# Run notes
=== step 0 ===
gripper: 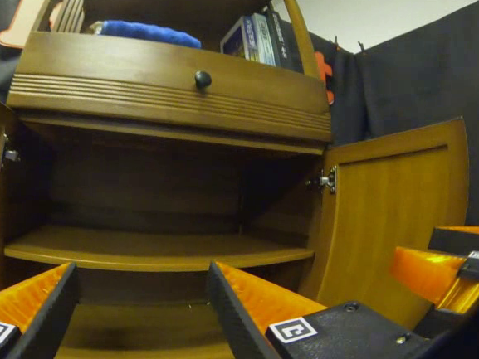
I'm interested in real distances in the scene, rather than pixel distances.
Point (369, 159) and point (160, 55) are 37 cm apart.
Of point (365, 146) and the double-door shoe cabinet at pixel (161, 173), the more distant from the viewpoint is the double-door shoe cabinet at pixel (161, 173).
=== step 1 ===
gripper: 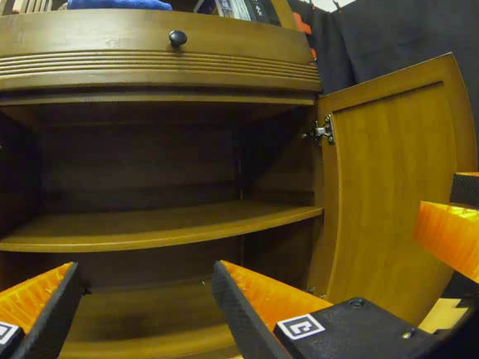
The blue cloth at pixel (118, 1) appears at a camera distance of 28 cm.
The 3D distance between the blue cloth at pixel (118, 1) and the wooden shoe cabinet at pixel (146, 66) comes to 15 cm.
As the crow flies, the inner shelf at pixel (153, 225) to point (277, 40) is 40 cm.
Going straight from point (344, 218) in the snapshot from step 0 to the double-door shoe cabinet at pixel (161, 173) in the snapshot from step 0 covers 44 cm.
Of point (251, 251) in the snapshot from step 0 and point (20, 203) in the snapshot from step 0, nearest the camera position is point (20, 203) in the snapshot from step 0.
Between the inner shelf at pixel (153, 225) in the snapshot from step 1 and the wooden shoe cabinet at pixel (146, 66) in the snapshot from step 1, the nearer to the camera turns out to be the wooden shoe cabinet.
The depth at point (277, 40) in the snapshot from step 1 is 39 cm.
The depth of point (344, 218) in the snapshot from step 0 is 42 cm.
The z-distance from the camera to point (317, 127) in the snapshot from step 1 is 44 cm.
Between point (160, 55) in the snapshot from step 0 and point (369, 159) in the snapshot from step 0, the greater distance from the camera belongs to point (369, 159) in the snapshot from step 0.
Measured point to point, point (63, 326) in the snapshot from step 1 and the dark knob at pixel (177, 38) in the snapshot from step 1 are 35 cm apart.
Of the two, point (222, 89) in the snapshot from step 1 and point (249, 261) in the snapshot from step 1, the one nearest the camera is point (222, 89) in the snapshot from step 1.
